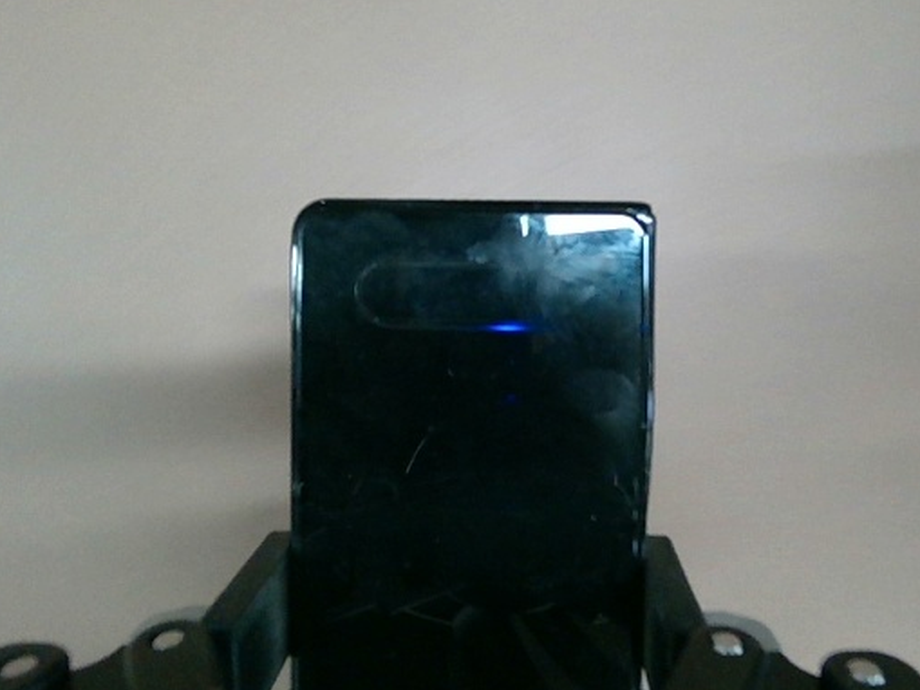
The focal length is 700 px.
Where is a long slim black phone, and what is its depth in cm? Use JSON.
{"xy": [472, 336], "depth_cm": 13.2}
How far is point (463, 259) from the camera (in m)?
0.132
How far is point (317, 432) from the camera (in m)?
0.131
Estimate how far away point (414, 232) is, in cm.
13.1
